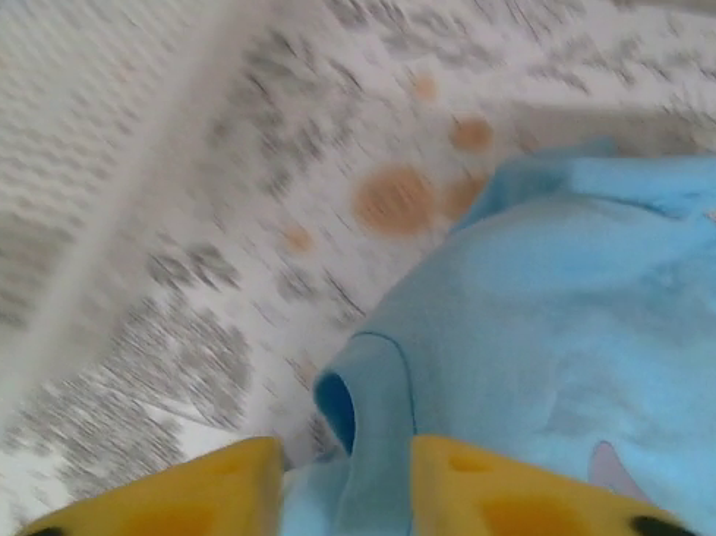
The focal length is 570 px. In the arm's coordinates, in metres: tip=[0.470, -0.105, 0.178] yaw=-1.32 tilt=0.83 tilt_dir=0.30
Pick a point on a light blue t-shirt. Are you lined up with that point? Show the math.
Light blue t-shirt: at (592, 333)
Where the gripper would land if lowered vertically: (360, 470)
Offset right in the picture: about 0.097 m
Offset up in the picture: about 0.054 m
Picture right, in the arm's axes = (cos(yaw), sin(yaw)) = (cos(-1.32), sin(-1.32)) = (0.248, -0.969)
Picture up, in the arm's axes = (-sin(yaw), cos(yaw)) = (0.969, 0.248)
Move = offset right * picture right + offset up * picture up = 0.097 * (0.248, -0.969) + 0.054 * (0.969, 0.248) = (0.076, -0.081) m
Target = tip + move = (0.470, -0.105) + (0.076, -0.081) = (0.546, -0.186) m
Distance to move = sqrt(0.076^2 + (-0.081)^2) = 0.111 m
Lined up (within 0.02 m)? 0.111 >= 0.02, so no
